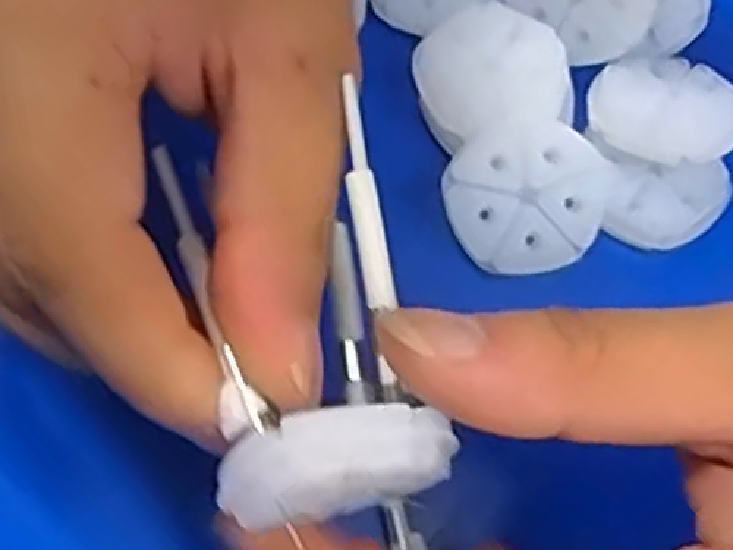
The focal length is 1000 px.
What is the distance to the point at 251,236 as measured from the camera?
0.534ft

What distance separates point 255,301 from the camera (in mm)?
160

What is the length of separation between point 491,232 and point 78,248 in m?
0.125

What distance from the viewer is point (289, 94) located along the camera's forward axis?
6.73 inches

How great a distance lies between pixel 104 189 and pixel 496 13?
0.149m

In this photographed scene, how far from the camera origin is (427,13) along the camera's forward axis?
27.5 cm

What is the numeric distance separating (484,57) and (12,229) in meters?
0.148

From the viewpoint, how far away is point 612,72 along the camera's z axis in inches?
10.42

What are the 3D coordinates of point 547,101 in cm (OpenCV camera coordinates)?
(4.5, -4.3, 25.3)

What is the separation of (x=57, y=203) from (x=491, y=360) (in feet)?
0.222

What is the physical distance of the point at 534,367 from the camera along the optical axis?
0.490 ft

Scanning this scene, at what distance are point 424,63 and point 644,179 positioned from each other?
0.063m

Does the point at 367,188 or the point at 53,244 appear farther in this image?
the point at 367,188

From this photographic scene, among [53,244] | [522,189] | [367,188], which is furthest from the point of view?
[522,189]

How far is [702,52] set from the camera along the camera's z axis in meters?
0.268

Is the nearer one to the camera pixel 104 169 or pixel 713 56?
pixel 104 169

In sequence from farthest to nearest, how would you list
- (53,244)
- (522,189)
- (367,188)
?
1. (522,189)
2. (367,188)
3. (53,244)

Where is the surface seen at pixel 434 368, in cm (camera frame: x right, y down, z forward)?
(1.0, 1.4, 14.8)

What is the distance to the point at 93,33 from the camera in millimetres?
146

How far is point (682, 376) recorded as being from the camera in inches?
5.98

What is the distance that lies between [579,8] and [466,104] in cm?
4.0

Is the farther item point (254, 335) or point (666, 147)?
point (666, 147)

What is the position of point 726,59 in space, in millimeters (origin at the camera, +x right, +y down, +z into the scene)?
(94, -56, 269)
